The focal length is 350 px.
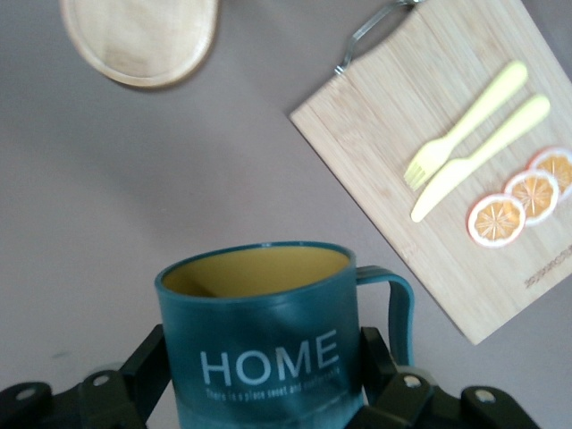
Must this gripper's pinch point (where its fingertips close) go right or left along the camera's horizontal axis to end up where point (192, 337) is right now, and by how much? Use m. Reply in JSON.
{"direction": "left", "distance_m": 0.020}

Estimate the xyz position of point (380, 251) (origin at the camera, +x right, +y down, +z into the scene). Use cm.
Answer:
(10.0, 3.7, 38.0)

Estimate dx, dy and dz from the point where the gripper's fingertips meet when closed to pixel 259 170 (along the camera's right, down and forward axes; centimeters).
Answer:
(-2.0, -11.2, 19.2)

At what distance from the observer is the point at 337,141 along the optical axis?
340mm

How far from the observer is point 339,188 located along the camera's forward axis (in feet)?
1.199

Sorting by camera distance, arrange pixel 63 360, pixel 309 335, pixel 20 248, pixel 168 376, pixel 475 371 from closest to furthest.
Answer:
pixel 309 335 < pixel 168 376 < pixel 20 248 < pixel 63 360 < pixel 475 371

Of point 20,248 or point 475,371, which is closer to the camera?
point 20,248

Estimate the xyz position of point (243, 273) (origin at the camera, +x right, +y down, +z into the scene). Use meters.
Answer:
(-0.023, 0.028, 0.174)

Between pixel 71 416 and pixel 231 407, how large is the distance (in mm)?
45

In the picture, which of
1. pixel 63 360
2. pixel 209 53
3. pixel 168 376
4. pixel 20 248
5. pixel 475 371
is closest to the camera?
pixel 168 376

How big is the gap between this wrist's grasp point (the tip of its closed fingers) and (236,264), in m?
0.043

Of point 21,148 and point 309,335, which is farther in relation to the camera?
point 21,148

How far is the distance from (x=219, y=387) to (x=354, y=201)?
0.285 m

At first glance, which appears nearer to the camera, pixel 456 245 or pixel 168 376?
pixel 168 376

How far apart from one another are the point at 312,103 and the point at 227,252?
0.211 m

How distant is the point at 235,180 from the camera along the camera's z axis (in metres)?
0.357

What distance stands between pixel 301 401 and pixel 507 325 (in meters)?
0.396

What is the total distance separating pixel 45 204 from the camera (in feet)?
1.147

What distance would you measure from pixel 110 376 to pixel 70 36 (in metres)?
0.343

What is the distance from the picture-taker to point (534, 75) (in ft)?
1.110

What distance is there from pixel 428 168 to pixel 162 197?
271 mm

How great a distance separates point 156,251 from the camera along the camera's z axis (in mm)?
365

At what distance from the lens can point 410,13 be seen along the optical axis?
326mm

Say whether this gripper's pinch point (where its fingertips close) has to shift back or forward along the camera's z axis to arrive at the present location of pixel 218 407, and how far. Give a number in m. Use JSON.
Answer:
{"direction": "back", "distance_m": 0.055}

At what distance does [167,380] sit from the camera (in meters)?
0.149

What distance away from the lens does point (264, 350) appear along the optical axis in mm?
106

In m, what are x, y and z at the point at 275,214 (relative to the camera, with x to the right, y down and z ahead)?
(-0.014, -0.004, 0.366)
